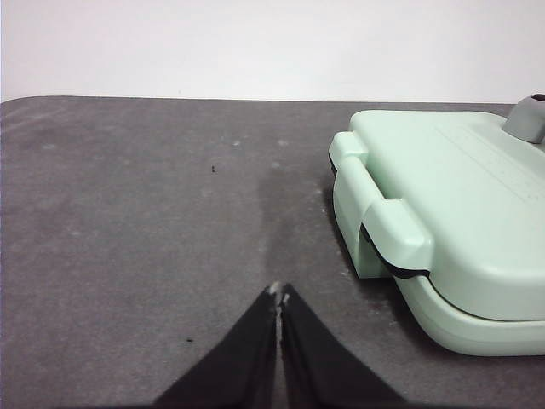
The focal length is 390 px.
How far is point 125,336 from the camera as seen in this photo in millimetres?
251

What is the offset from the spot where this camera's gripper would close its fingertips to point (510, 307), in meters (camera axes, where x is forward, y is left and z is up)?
(0.075, -0.117, -0.023)

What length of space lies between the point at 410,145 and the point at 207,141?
0.294m

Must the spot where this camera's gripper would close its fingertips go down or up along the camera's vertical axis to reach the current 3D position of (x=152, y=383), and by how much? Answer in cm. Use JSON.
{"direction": "down", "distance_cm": 7.4}

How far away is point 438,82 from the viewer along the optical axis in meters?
0.734

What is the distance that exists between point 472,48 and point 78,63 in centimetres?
68.9

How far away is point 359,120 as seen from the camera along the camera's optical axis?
374 millimetres

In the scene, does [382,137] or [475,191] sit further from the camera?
[382,137]

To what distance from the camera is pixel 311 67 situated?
27.32 inches

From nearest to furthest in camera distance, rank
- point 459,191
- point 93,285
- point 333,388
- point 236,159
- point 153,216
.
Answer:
point 333,388 → point 459,191 → point 93,285 → point 153,216 → point 236,159

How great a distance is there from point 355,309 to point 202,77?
53.5 centimetres

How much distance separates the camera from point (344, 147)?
1.117 ft

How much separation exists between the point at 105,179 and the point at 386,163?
298 mm

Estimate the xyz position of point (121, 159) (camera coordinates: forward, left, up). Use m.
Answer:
(0.466, 0.189, 0.054)

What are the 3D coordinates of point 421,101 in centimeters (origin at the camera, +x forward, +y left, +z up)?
(75.1, -27.6, 19.9)

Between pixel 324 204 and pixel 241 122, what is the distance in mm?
258

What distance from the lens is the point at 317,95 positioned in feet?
2.371

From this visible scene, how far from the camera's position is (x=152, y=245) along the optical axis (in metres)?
0.329

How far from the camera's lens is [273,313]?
0.101 meters

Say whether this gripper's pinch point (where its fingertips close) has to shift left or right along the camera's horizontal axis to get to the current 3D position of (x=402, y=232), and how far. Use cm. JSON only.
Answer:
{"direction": "right", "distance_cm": 7.3}

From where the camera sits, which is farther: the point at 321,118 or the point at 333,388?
the point at 321,118

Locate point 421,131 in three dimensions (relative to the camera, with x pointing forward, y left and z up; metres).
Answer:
(0.350, -0.129, 0.066)

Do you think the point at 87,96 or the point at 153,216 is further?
the point at 87,96

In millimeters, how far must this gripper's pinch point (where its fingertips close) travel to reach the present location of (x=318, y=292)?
177

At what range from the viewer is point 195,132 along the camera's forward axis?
55.2cm

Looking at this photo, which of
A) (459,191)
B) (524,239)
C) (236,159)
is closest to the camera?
(524,239)

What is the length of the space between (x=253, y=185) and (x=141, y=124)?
0.241 m
